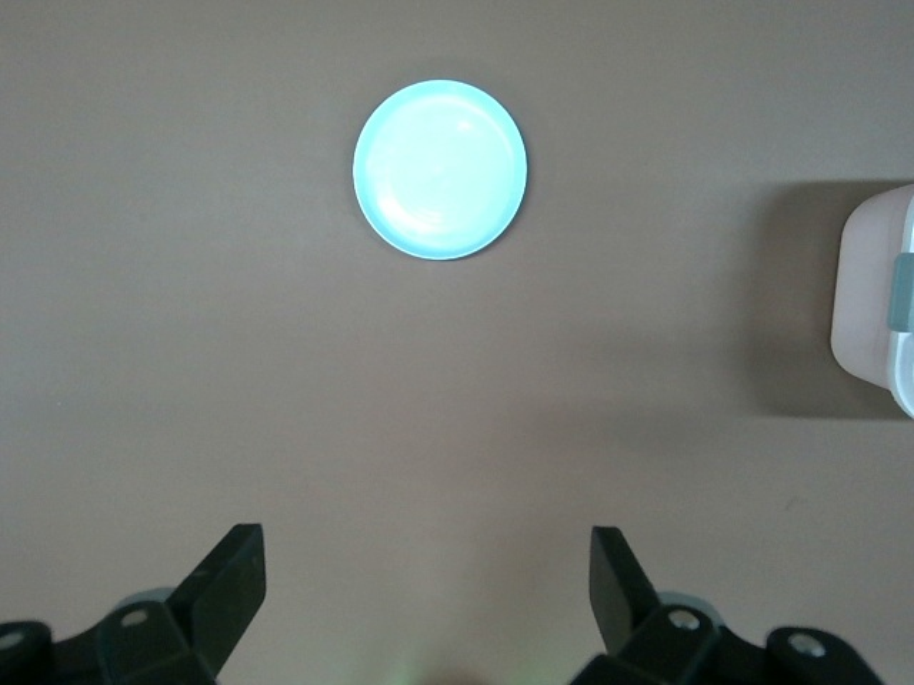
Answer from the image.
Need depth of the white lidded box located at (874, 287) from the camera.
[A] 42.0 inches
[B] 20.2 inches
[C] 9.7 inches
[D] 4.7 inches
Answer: B
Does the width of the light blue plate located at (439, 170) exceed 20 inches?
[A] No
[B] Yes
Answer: A
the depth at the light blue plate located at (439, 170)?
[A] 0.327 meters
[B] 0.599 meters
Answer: B
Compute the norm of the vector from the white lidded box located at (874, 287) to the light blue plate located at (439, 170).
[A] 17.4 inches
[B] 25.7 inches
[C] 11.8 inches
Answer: A
